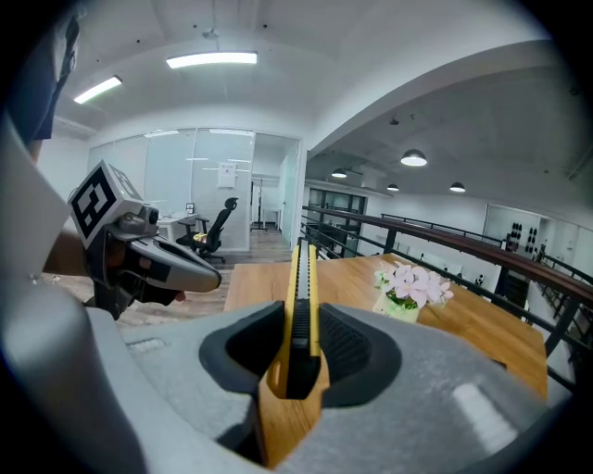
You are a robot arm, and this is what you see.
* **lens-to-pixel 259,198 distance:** 4.6 metres.
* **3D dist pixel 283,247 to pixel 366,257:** 2.6 metres.
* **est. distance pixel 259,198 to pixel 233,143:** 2.4 metres.
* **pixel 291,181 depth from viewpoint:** 3.1 metres.
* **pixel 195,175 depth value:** 2.2 metres.
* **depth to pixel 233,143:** 2.3 metres.
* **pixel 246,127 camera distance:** 2.2 metres.
